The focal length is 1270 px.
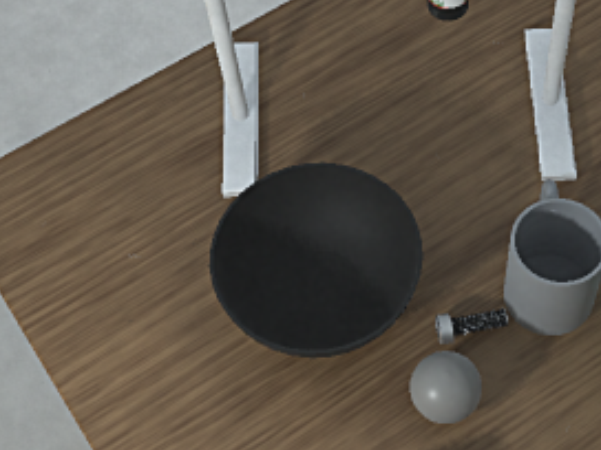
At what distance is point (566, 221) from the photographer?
3.332 ft

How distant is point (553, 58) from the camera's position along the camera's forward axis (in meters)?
1.070

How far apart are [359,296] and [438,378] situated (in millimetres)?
125

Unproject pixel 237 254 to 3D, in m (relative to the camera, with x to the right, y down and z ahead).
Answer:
(-0.052, 0.025, 1.065)

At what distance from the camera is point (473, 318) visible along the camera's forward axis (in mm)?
1034

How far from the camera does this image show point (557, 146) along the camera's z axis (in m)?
1.111

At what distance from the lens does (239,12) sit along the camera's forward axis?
84.02 inches

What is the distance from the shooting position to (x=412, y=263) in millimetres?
1034

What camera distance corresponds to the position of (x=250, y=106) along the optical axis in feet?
3.797

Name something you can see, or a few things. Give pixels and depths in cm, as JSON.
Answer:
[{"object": "ball", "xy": [445, 387], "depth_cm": 97.1}]

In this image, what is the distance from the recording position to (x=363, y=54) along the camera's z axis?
46.83 inches

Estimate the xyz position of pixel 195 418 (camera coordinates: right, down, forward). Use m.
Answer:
(-0.083, 0.155, 1.036)
